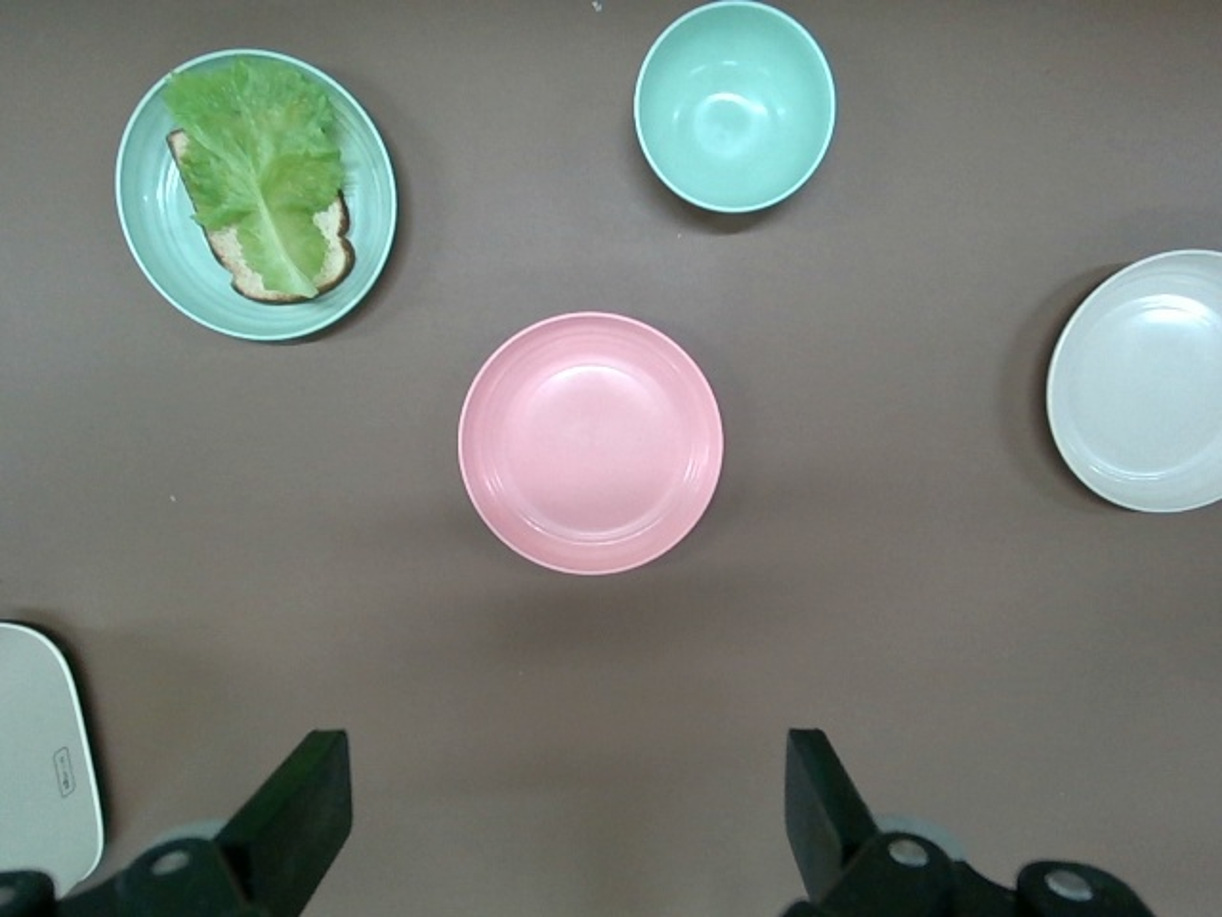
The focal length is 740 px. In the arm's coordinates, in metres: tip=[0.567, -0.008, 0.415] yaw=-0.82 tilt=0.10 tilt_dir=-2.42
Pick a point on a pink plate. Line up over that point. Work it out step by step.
Pink plate: pixel (592, 421)
Where the gripper would land: (605, 448)
Gap right in the picture ≈ -0.009 m
Gap up in the picture ≈ 0.021 m
Picture right, in the arm's axes = (cos(yaw), sin(yaw)) = (cos(-0.82), sin(-0.82)) = (0.682, -0.731)
Picture up, in the arm's axes = (-sin(yaw), cos(yaw)) = (0.731, 0.682)
Move = gap right * picture right + gap up * picture up = -0.009 * (0.682, -0.731) + 0.021 * (0.731, 0.682) = (0.009, 0.021) m
Target = tip + move = (0.567, -0.008) + (0.009, 0.021) = (0.576, 0.013) m
Length of the move = sqrt(0.009^2 + 0.021^2) = 0.023 m
Lined up to begin with (within 0.02 m)? 0.023 >= 0.02, so no
